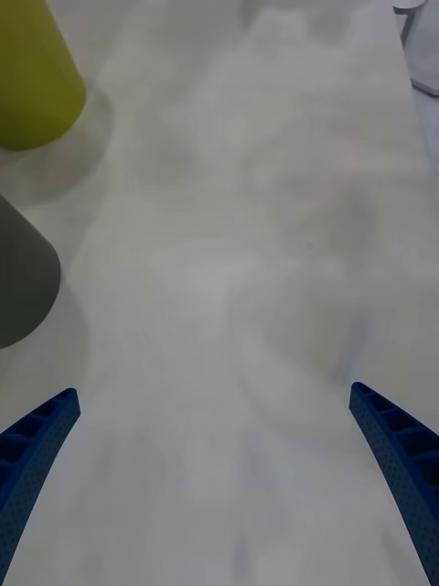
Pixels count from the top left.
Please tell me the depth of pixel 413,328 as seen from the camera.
34.0 cm
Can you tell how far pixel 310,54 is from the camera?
46.7 cm
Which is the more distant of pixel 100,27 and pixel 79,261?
Pixel 100,27
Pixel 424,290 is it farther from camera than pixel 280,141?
No
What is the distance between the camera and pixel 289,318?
36.2 cm
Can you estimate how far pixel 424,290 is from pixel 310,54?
34.2 cm
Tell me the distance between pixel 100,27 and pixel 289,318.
54.5 cm
